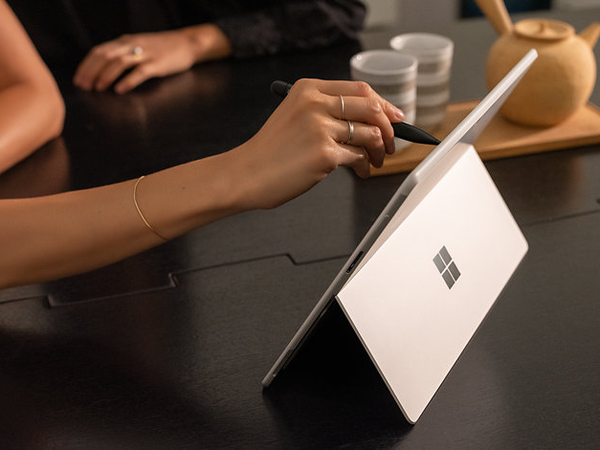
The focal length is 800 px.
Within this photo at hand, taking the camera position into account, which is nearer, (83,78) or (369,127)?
(369,127)

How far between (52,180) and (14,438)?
517 millimetres

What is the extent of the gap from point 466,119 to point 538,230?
0.33m

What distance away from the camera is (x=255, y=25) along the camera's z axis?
5.27 feet

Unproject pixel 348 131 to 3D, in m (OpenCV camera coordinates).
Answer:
(0.05, -0.09, 0.78)

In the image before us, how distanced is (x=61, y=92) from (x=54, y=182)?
377 millimetres

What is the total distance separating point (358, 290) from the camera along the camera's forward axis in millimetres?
680

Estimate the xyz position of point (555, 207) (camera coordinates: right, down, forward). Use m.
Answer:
(0.34, -0.02, 1.06)

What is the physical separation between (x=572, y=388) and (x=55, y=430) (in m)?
0.48

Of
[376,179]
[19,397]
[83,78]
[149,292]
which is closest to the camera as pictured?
[19,397]

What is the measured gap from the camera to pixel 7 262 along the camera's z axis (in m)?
0.86

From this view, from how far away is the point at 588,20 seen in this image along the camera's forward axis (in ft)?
5.65

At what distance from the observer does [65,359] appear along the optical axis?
0.82 meters

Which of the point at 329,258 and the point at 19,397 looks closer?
the point at 19,397

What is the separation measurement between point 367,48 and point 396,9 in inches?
83.3

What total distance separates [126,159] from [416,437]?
681 mm

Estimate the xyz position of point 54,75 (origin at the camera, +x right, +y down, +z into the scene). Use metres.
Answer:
(-0.47, -0.29, 1.56)

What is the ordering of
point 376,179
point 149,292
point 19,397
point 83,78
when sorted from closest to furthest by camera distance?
point 19,397 < point 149,292 < point 376,179 < point 83,78

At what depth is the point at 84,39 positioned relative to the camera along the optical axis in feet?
5.89

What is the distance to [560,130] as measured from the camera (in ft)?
4.04

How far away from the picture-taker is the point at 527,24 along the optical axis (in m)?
1.23

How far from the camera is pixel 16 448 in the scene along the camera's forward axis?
0.71 metres
